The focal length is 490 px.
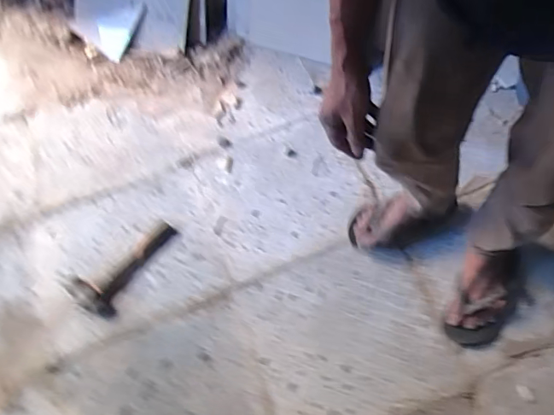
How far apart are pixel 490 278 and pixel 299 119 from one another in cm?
65.9

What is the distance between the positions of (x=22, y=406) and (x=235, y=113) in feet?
2.693

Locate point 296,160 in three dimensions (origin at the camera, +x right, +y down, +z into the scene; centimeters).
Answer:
(6.0, -12.3, 127.0)

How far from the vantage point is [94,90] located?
4.955 ft

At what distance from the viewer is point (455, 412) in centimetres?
89.6

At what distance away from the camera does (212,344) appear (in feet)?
3.526

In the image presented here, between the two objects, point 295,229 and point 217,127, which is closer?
point 295,229

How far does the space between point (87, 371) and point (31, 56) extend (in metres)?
1.006

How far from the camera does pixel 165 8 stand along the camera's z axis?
4.958 ft

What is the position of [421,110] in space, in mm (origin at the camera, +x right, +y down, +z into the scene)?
(179, -119, 575)

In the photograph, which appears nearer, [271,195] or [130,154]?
[271,195]

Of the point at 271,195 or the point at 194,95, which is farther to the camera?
the point at 194,95

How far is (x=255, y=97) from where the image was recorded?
55.06 inches

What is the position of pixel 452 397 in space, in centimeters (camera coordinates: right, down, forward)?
(34.8, 37.3, 91.1)

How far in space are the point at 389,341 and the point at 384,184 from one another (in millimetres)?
397

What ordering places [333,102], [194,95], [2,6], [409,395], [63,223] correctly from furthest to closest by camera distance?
1. [2,6]
2. [194,95]
3. [63,223]
4. [409,395]
5. [333,102]

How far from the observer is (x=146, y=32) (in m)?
1.539

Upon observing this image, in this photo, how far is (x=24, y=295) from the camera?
121.6 centimetres

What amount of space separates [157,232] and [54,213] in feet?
0.907

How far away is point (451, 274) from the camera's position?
1017 mm

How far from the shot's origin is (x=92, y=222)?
4.192ft

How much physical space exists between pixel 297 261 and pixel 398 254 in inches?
9.12

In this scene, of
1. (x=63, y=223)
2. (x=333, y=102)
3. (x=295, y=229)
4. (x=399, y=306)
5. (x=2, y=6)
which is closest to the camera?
(x=333, y=102)
